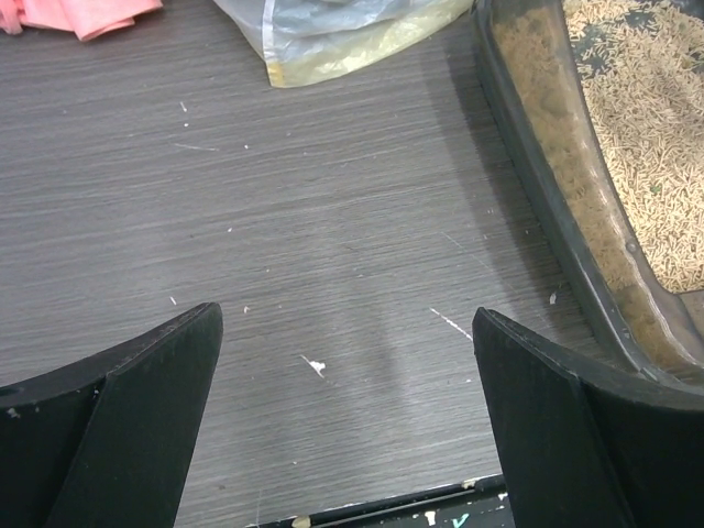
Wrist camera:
Q: What is the Euclidean distance from the gripper fingertips to the litter box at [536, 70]? A rough figure will do. Spell it out.
A: two hundred thirty-one millimetres
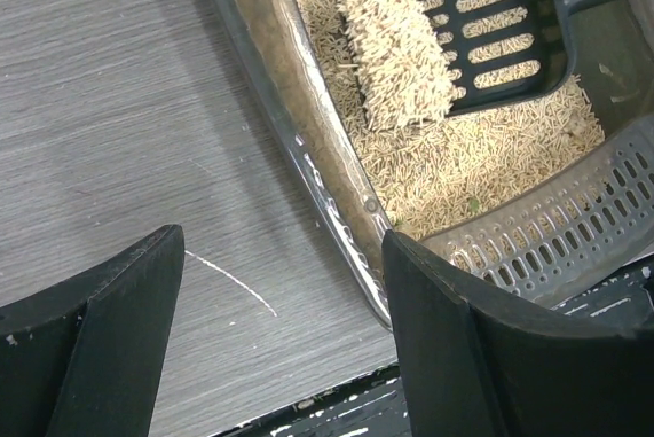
Q: What is the Euclidean distance from the gripper fingertips to the litter box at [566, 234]? A rough figure will do. Spell it out.
A: two hundred eight millimetres
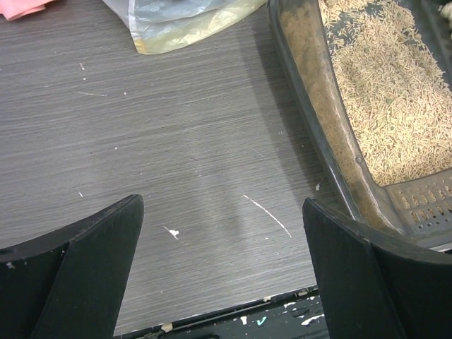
Q: What is the Euclidean distance from the gripper fingertips to the litter box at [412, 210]? A rough figure will do. Spell it out.
A: two hundred thirty-one millimetres
